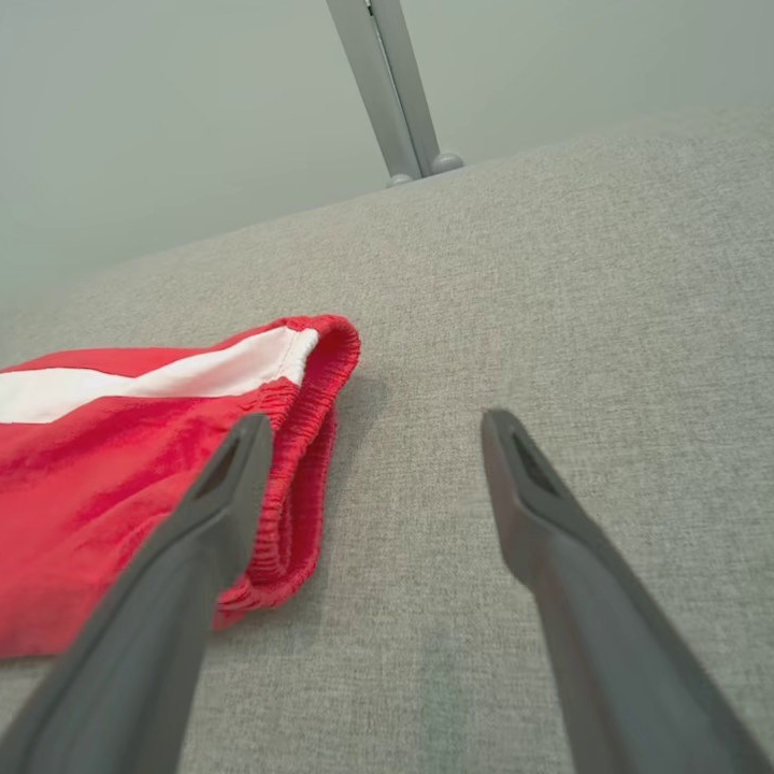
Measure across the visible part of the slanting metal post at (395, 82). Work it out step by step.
Physical size ≈ 6.7 cm
Edge pixels: (362, 95), (419, 74)
Size in pixels = √((419 - 362)² + (95 - 74)²) = 61 px
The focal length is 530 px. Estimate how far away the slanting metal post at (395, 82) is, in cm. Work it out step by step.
Distance = focal length · physical size / size in pixels = 530 · 6.7 / 61 = 58.2 cm
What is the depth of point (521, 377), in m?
0.199
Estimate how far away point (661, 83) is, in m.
0.535
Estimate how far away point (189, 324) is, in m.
0.316
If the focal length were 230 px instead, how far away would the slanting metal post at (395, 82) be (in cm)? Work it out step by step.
Distance = focal length · physical size / size in pixels = 230 · 6.7 / 61 = 25.3 cm
